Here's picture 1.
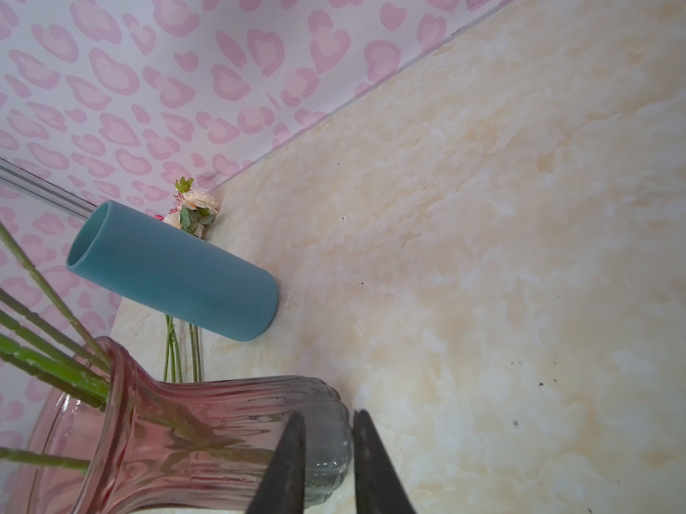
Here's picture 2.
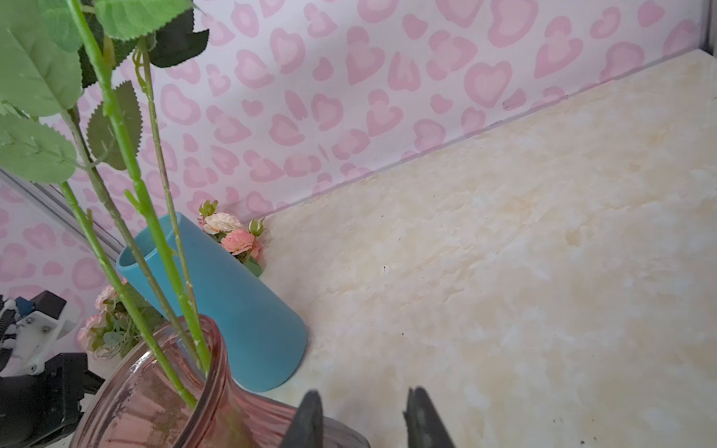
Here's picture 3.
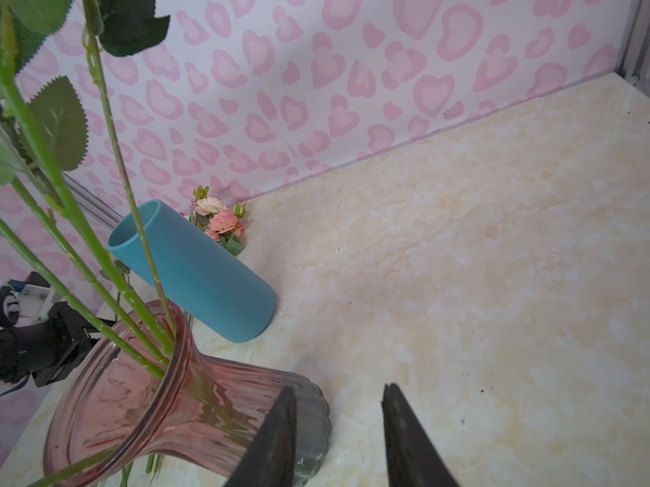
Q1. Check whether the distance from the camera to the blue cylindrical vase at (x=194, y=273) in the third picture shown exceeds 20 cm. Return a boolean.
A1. True

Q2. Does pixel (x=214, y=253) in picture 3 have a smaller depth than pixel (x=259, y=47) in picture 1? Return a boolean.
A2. True

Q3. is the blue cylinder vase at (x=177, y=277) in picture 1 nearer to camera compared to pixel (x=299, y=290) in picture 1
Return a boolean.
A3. True

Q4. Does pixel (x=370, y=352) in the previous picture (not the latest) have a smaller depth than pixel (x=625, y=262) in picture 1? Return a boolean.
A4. False

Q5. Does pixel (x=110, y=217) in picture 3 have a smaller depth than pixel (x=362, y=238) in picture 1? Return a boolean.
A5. False

